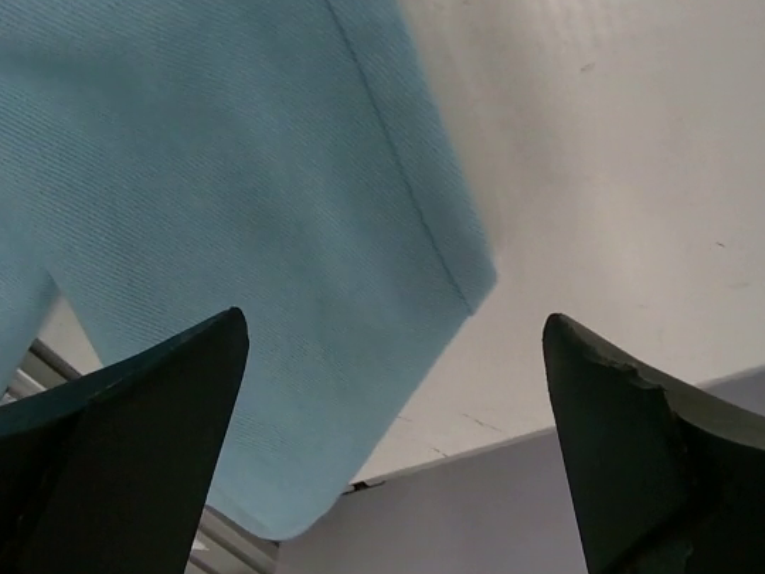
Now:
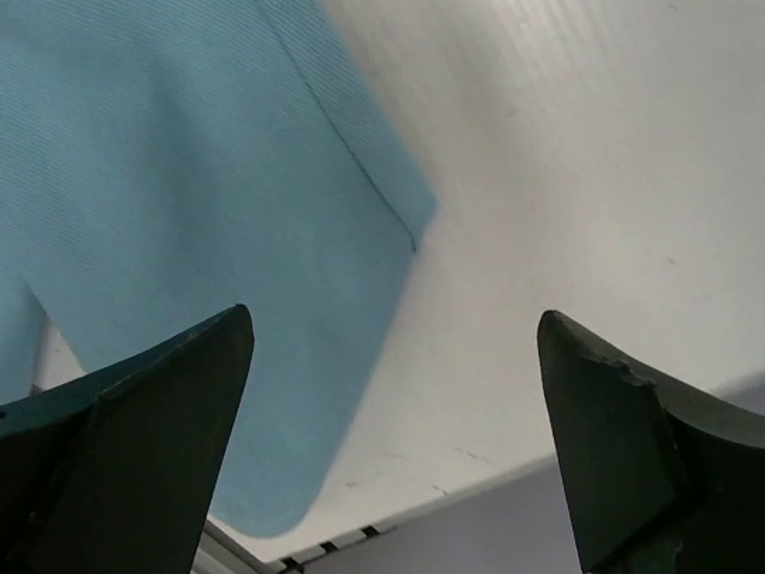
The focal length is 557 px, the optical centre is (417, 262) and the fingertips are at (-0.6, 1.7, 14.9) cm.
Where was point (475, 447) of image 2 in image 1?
[483, 414]
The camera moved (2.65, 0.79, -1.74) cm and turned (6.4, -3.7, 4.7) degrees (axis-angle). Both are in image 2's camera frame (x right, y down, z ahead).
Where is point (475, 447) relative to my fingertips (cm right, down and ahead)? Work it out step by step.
Match in image 1: (483, 414)
Lens distortion: small
Without the rotation = (483, 414) rotated by (-6.4, 3.7, -4.7) degrees = (539, 477)
Disparity in x = 539 - 475 = 64 px
Pixels from centre = 539 - 417 = 122 px
Depth = (focal length · move right - pixels from centre · move ahead) / disparity = (557 · 2.65 - 122 · (-1.74)) / 64 = (1476.05 - (-212.28)) / 64 = 1688.33 / 64 = 26.4 cm
Right of the camera = (x - centre x) · depth / focal length = (475 - 417) · 26.4 / 557 = 2.7 cm
Down from the camera = (y - centre y) · depth / focal length = (447 - 262) · 26.4 / 557 = 8.8 cm
From the fingertips = (right, down, depth) - fingertips = (2.7, 8.8, 26.4) - (-0.6, 1.7, 14.9) = (3.3, 7.1, 11.5) cm
Between the fingers? no
